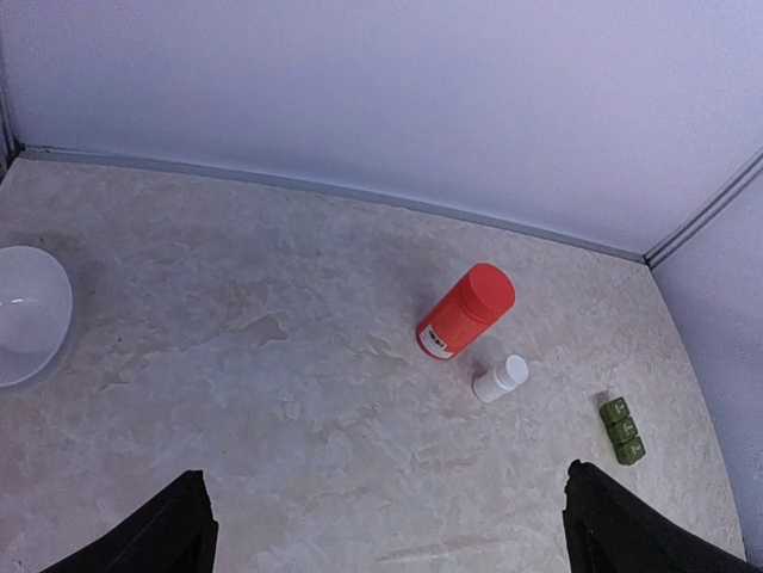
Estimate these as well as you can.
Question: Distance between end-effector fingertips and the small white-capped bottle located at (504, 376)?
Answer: 12.7 in.

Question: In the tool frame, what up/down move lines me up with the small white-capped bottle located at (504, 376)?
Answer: Down: 6.4 in.

